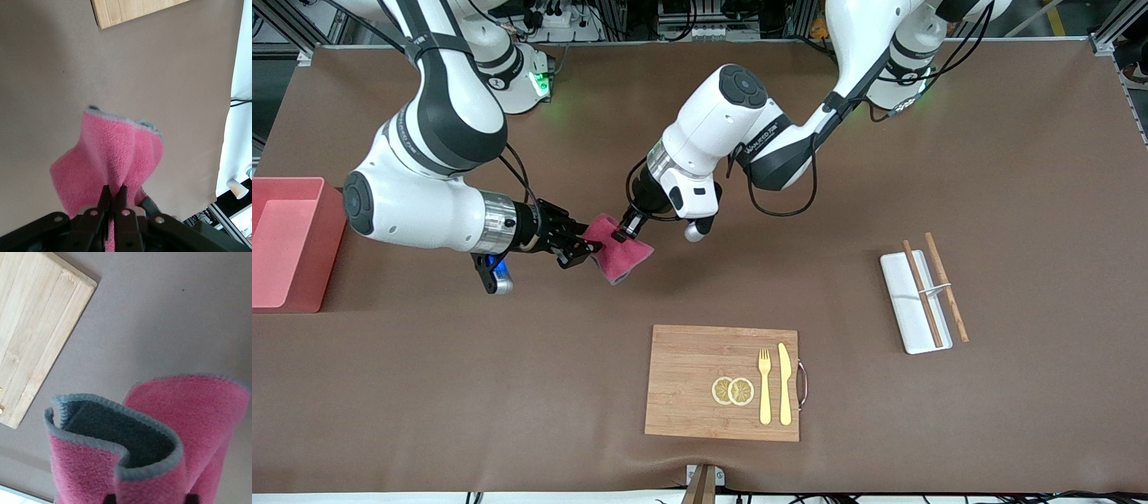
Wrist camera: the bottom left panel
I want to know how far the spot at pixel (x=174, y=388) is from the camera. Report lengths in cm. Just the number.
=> 23.2
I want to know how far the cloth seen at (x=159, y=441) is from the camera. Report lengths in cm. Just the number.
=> 16.9
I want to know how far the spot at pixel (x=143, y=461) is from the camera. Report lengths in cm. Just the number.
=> 17.5
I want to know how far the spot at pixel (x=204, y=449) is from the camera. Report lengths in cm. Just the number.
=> 18.8
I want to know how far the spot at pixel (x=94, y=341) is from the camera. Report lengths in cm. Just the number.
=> 46.6
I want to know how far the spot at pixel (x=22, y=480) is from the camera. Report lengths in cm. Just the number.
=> 73.8
